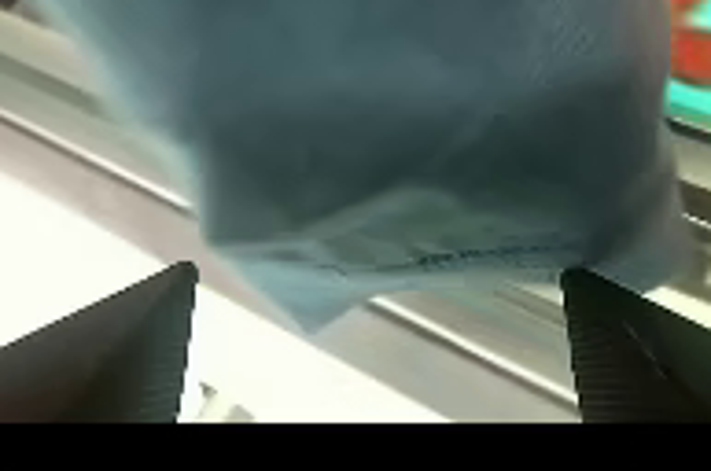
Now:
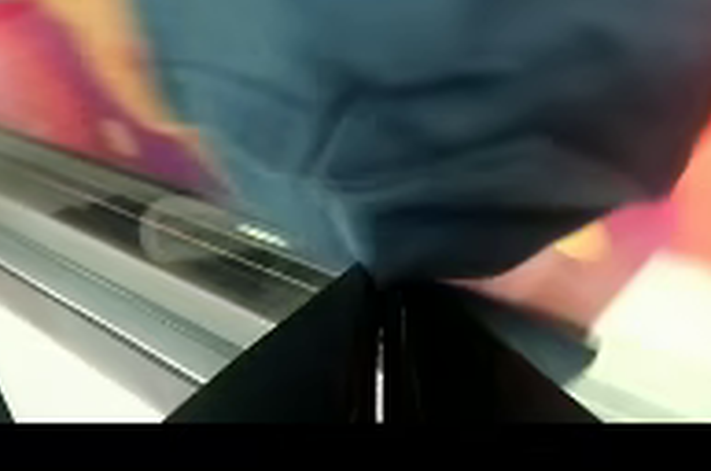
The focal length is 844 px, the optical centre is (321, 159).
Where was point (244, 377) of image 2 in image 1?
on the gripper
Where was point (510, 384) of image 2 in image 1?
on the gripper
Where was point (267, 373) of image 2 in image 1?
on the gripper
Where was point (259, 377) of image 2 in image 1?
on the gripper
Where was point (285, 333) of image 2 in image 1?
on the gripper
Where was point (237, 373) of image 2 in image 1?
on the gripper
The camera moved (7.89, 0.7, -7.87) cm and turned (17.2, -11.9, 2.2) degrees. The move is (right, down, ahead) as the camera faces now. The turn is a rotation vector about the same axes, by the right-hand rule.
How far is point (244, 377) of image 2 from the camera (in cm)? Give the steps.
In image 1: it moves with the camera, so can't triangulate
Depth ≈ 11.4 cm
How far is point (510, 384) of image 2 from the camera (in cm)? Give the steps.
In image 1: it moves with the camera, so can't triangulate
Depth ≈ 11.2 cm
